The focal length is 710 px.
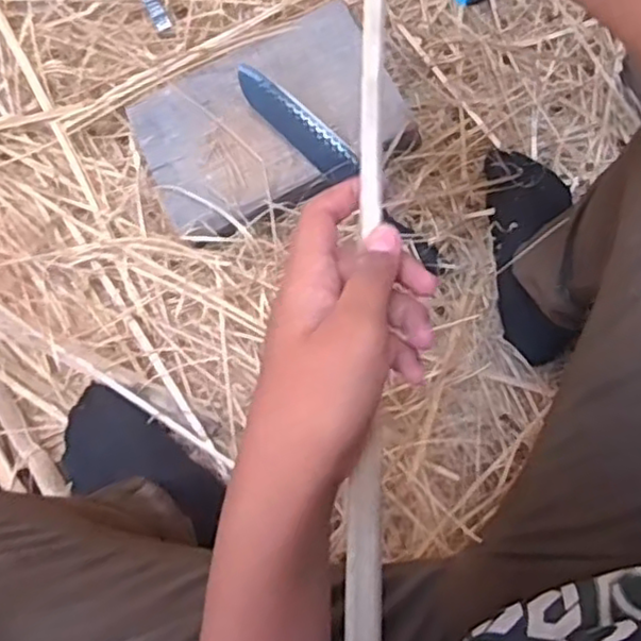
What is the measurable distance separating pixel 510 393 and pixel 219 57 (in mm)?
485

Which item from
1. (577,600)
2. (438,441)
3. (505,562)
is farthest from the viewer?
(438,441)

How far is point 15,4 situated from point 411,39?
46.9cm

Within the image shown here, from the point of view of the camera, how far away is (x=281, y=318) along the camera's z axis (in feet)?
1.075

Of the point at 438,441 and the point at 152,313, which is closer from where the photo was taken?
the point at 438,441

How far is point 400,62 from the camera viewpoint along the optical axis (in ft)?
2.612

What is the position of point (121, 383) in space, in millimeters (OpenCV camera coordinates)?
(-207, 60, 798)

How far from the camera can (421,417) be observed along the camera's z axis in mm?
712

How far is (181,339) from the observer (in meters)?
0.796

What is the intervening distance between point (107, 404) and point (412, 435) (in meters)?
0.323

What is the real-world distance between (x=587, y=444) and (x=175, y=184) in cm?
51.1

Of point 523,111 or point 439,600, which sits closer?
point 439,600

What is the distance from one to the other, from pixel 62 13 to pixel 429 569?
2.432ft

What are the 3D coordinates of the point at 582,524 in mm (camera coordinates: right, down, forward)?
(154, 116, 416)

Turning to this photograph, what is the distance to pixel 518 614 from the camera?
14.13 inches

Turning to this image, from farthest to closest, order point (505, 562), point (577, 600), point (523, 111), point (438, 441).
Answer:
point (523, 111)
point (438, 441)
point (505, 562)
point (577, 600)

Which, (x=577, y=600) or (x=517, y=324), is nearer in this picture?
(x=577, y=600)

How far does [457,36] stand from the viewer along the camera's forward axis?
2.620 feet

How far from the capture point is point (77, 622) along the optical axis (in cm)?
36.1

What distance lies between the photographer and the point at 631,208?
0.416m

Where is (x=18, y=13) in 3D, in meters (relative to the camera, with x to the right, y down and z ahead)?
(-0.353, -0.366, 0.830)

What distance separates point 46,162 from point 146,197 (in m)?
0.134

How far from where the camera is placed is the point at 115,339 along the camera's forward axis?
820mm
